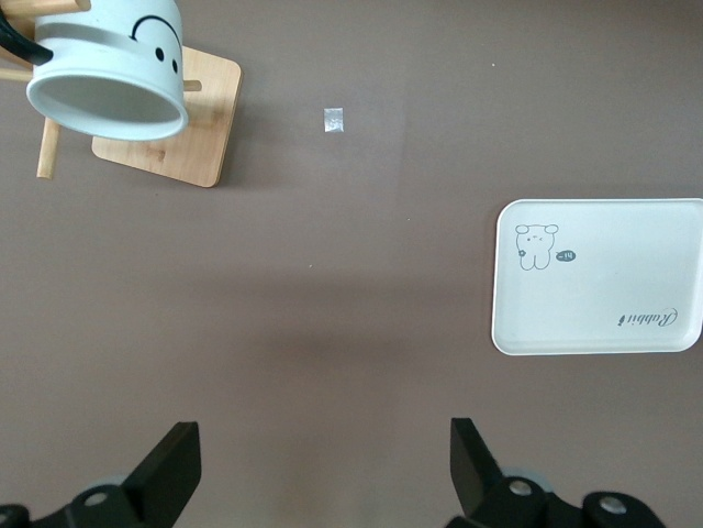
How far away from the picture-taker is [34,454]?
61.0 centimetres

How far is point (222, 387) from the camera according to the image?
60.3 centimetres

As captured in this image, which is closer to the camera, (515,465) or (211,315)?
(211,315)

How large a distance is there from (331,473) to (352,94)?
536 mm

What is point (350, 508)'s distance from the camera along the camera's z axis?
0.641 m

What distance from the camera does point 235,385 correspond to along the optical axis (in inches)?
23.72

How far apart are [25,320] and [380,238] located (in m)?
0.498

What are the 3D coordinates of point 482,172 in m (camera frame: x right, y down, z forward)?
(0.170, -0.128, 0.565)

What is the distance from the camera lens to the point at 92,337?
1.917 feet

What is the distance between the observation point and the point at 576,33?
539 millimetres

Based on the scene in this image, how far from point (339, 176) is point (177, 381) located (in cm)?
36.5

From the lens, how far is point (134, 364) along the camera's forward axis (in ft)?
1.946

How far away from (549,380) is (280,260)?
1.389 feet

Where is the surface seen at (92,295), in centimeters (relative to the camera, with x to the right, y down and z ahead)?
(-35.7, 3.6, 57.5)

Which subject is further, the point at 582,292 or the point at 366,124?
the point at 582,292

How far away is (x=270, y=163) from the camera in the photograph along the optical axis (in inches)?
21.80

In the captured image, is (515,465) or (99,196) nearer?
(99,196)

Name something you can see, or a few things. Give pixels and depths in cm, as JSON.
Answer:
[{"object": "cup", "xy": [111, 72], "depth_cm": 25.5}, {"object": "small pale scrap", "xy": [335, 120], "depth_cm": 54.7}, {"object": "tray", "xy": [615, 281], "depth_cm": 59.4}]
